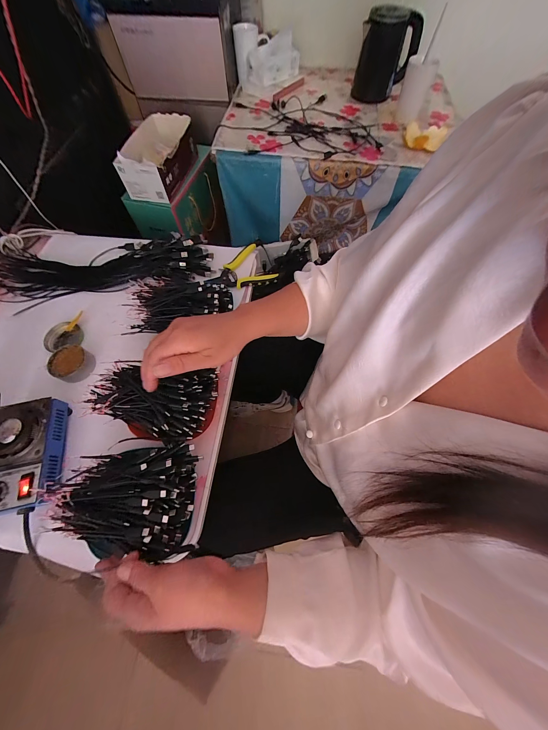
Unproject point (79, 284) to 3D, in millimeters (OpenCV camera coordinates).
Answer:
(-411, -171, 534)

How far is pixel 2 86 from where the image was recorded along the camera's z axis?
0.54 metres

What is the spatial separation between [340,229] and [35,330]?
882 mm

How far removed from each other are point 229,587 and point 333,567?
0.396ft

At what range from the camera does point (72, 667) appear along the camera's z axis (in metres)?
0.92

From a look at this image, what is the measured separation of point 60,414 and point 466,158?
1.895 feet

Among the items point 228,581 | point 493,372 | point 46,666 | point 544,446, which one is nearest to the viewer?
point 544,446

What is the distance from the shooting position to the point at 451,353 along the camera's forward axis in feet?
0.62

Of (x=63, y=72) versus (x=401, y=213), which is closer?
(x=401, y=213)

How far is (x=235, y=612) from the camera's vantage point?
0.766ft

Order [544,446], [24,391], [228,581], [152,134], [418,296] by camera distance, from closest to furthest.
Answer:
1. [544,446]
2. [418,296]
3. [228,581]
4. [24,391]
5. [152,134]

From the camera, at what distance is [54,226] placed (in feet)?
2.19

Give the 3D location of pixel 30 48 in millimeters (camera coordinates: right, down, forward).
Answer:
(-636, -829, 658)

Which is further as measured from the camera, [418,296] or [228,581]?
[228,581]

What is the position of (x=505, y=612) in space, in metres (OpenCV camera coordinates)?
(0.148, 0.158, 0.161)

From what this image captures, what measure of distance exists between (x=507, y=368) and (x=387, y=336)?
0.09 metres

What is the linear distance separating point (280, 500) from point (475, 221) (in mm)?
505

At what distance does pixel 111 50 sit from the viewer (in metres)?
0.79

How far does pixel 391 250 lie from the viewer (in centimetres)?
23.7

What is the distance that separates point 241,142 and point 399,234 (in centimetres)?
74.0

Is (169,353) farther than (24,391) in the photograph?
No

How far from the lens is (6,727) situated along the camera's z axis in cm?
76.7

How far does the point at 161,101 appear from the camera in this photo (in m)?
0.82
